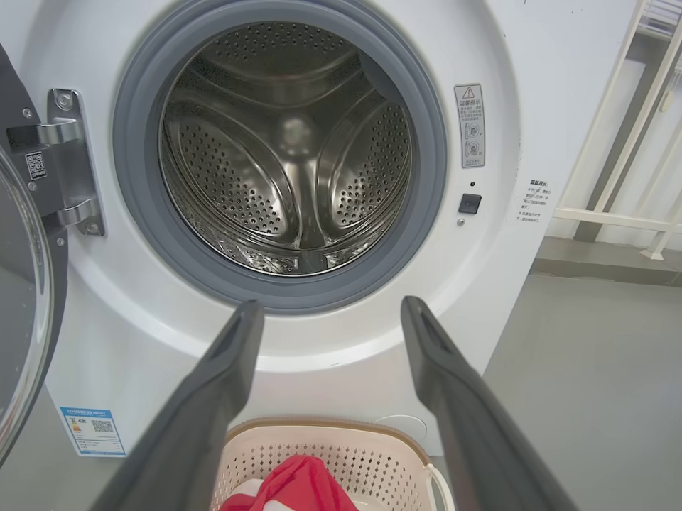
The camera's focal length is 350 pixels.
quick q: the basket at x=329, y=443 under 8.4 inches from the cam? No.
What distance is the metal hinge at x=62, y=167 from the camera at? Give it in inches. 11.7 inches.
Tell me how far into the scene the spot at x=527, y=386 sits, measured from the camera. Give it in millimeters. 793 millimeters.
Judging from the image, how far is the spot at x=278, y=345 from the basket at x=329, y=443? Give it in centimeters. 17.0 centimeters.
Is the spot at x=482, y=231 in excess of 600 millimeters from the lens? No.
